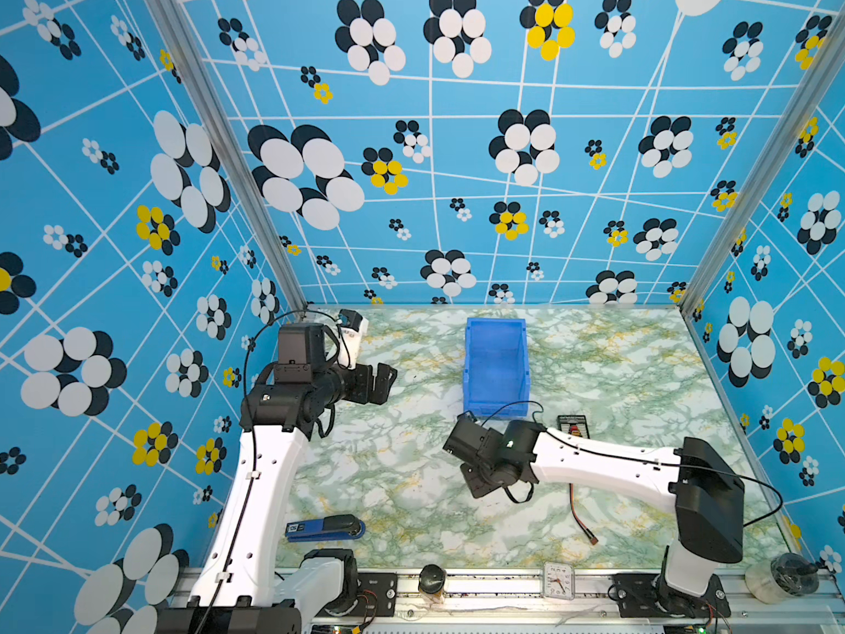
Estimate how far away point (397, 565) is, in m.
0.79
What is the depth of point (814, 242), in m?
0.81
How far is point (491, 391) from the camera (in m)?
1.03
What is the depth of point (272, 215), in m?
1.03
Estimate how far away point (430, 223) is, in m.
1.06
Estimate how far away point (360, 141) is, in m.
0.90
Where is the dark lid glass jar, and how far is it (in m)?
(432, 578), 0.678 m
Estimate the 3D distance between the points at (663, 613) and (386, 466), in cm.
60.5
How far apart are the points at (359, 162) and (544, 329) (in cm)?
64.9
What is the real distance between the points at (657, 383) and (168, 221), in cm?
113.5
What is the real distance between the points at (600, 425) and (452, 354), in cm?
42.1
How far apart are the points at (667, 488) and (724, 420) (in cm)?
67.0
